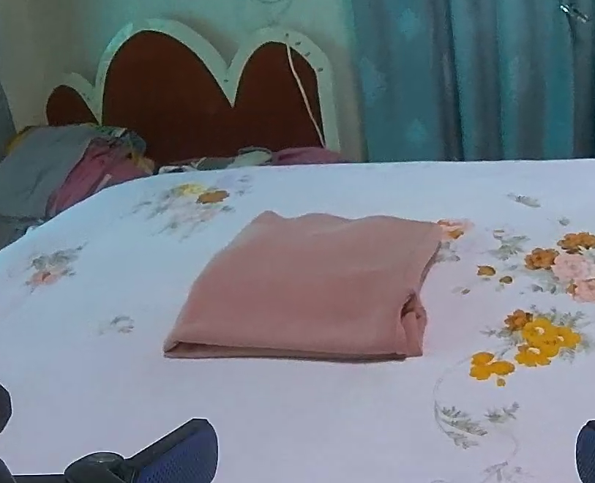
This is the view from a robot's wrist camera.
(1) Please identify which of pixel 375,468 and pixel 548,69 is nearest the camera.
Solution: Between pixel 375,468 and pixel 548,69, the one that comes first in depth is pixel 375,468.
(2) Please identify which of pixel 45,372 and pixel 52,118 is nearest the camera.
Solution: Between pixel 45,372 and pixel 52,118, the one that comes first in depth is pixel 45,372.
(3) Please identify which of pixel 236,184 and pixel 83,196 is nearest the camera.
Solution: Between pixel 236,184 and pixel 83,196, the one that comes first in depth is pixel 236,184.
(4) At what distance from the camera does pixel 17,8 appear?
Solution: Pixel 17,8 lies at roughly 7.5 feet from the camera.
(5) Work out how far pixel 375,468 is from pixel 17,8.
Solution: A straight line from pixel 375,468 to pixel 17,8 would be 9.1 feet long.
